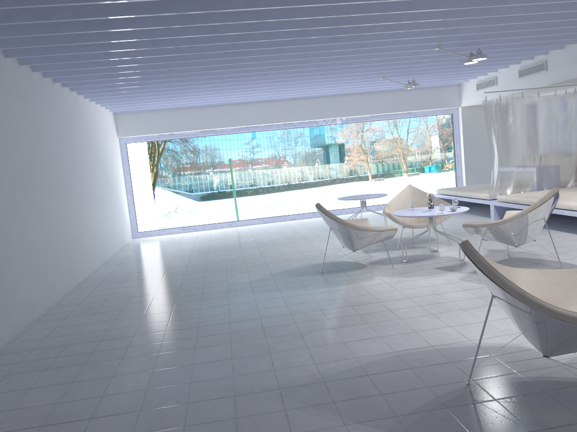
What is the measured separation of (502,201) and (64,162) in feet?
20.1

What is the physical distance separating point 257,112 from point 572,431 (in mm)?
8553

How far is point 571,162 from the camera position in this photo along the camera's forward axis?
7911mm

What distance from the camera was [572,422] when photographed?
2.15m

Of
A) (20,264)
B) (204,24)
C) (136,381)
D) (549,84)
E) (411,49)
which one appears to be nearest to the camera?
(136,381)

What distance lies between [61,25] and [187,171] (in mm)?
7532

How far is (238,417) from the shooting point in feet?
8.15

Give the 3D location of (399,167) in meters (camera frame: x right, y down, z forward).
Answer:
(2.73, -1.18, 12.26)

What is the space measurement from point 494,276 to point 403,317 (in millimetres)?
1493

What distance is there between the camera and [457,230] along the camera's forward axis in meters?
7.19

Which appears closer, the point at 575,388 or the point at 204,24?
the point at 575,388

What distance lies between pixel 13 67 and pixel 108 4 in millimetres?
1715

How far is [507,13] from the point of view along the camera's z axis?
16.2 feet

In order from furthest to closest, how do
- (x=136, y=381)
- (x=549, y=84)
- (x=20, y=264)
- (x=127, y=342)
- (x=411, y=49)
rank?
(x=549, y=84) → (x=411, y=49) → (x=20, y=264) → (x=127, y=342) → (x=136, y=381)

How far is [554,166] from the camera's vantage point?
25.8 ft

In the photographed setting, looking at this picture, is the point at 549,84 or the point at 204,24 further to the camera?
the point at 549,84

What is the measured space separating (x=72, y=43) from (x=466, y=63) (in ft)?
15.2

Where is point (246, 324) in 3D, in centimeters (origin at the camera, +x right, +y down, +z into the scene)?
(-33, 85, 391)

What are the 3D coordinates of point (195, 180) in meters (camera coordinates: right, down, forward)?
(-2.16, -0.83, 11.62)

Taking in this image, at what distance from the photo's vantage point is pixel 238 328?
12.6 ft

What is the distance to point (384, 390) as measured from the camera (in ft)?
8.58

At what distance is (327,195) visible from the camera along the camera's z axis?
12086mm

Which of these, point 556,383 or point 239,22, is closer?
point 556,383
